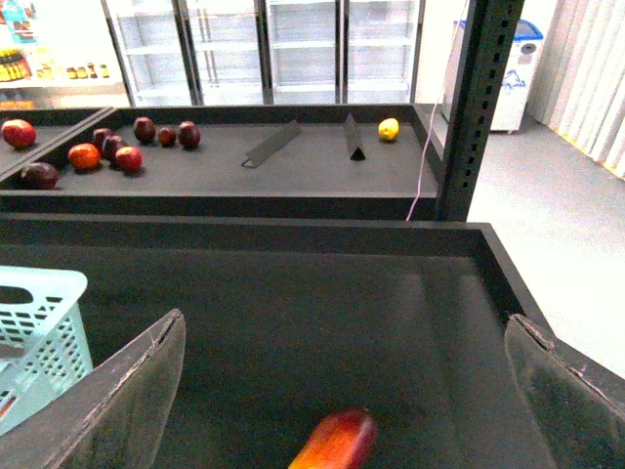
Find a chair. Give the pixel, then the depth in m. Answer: Can't see any chair.
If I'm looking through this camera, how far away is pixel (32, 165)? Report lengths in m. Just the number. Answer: 1.036
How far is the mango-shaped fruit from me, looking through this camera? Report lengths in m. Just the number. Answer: 0.435
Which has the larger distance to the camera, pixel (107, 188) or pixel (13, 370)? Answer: pixel (107, 188)
